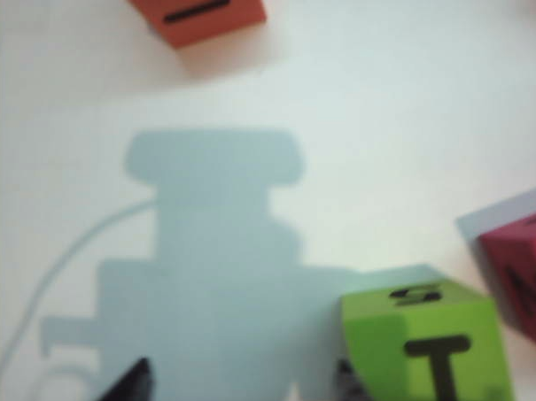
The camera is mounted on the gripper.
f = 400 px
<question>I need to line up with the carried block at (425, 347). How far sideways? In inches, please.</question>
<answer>Right: 2.2 inches.</answer>
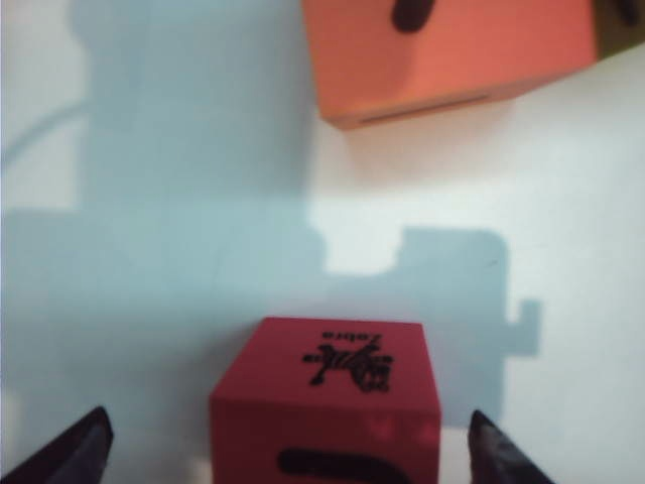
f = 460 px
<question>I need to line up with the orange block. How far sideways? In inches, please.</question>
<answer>Right: 1.4 inches.</answer>
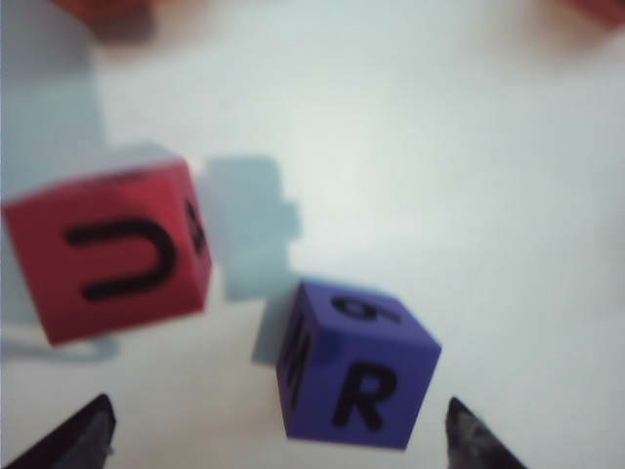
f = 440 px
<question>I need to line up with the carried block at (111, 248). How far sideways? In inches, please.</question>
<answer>Left: 2.3 inches.</answer>
